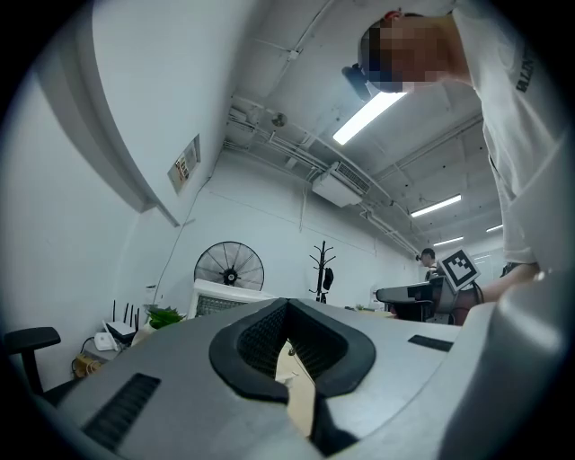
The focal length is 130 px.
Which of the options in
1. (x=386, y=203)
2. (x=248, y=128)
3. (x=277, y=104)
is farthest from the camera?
(x=386, y=203)

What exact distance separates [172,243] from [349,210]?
362.3 centimetres

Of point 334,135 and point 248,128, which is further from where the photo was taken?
point 248,128

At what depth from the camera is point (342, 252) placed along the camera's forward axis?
2770mm

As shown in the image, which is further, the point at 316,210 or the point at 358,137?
the point at 316,210

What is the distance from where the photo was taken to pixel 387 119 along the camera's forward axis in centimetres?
147.4

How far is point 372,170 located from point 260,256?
278.8cm

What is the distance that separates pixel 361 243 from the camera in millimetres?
3133

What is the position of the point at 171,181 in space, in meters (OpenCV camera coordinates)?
(-1.106, -0.453, 1.010)

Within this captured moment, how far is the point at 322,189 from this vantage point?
2.534 m

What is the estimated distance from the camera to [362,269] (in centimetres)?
292.2

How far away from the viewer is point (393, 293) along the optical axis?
206 mm

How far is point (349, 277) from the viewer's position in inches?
105.44

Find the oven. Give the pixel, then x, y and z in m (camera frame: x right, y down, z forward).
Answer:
[224, 296], at (-0.246, 0.263, 0.462)

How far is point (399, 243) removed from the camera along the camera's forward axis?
387.4 cm

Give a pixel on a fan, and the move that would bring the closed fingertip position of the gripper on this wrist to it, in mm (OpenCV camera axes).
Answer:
[230,268], offset (-670, 399, 1345)

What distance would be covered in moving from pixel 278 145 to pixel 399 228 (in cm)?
450.8

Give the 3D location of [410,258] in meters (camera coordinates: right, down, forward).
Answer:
(5.158, 1.251, 4.547)

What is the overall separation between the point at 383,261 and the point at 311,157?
3.450m
